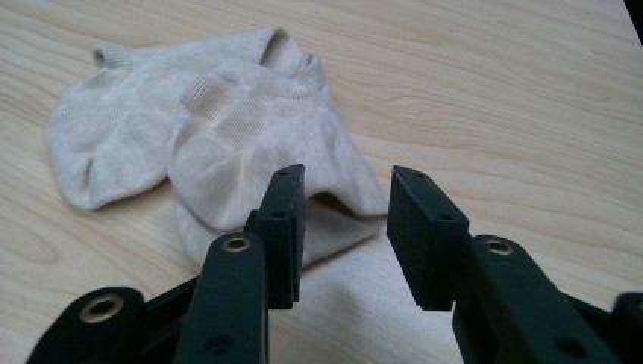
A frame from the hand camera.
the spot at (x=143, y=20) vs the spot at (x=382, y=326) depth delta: 0.085 meters.
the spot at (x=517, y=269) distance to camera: 0.061 meters.
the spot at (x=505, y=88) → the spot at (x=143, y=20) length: 0.242 meters.
